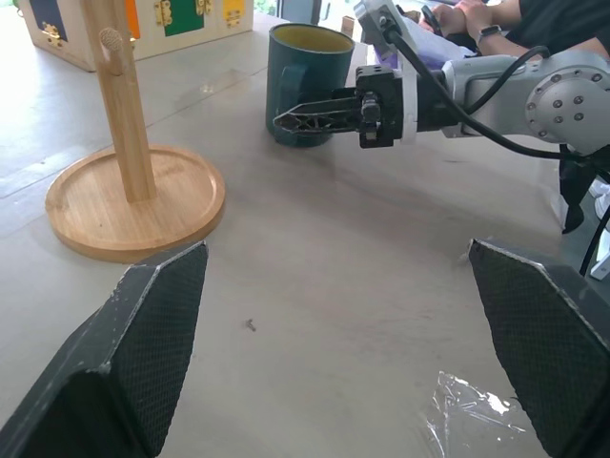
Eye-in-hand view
<question>Depth to the mug at (302, 87), please.</question>
<answer>308 mm.</answer>
<question>Depth estimate for the spot at (185, 286), please.</question>
<answer>83 mm.</answer>
<question>Pick the nearer of the spot at (15, 132) and the spot at (294, 438).</question>
<answer>The spot at (294, 438).</answer>
<question>depth of the spot at (235, 131) relative to the spot at (415, 261), how much more</question>
<answer>101 mm.</answer>
<question>how far away is the spot at (376, 22) from the camera in this shot</question>
<answer>257 mm.</answer>
